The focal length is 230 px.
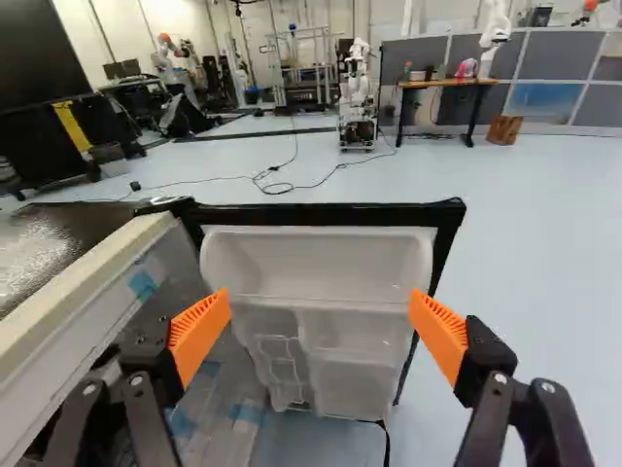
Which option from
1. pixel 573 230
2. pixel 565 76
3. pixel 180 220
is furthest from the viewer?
pixel 565 76

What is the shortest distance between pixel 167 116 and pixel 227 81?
379.9cm

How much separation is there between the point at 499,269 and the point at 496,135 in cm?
248.8

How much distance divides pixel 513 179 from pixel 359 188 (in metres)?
1.436

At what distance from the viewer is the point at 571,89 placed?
2679 millimetres

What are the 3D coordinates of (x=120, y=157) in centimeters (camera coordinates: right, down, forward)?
(-278.4, -119.3, 320.0)

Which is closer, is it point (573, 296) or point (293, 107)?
point (573, 296)

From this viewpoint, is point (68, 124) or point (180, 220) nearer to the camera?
point (180, 220)

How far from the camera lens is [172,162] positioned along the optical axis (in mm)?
3337

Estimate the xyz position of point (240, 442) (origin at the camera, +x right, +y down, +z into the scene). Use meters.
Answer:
(-0.241, 0.602, 0.692)

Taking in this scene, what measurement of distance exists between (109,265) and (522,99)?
424.6 centimetres

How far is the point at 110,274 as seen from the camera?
29.2cm

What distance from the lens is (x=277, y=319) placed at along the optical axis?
471 millimetres

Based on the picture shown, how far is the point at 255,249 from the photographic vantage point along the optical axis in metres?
0.429

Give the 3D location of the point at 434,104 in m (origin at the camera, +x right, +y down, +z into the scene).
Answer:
(1.569, -1.889, 3.159)

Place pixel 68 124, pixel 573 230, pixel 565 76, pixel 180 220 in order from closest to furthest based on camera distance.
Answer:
1. pixel 180 220
2. pixel 573 230
3. pixel 565 76
4. pixel 68 124

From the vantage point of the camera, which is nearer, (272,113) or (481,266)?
(481,266)

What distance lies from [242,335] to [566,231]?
209.8cm

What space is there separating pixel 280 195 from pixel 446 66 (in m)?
2.666

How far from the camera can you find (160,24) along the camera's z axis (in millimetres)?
5426

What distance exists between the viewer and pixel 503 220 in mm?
1666

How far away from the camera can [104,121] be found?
3279 mm

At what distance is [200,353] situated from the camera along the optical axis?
0.460 ft
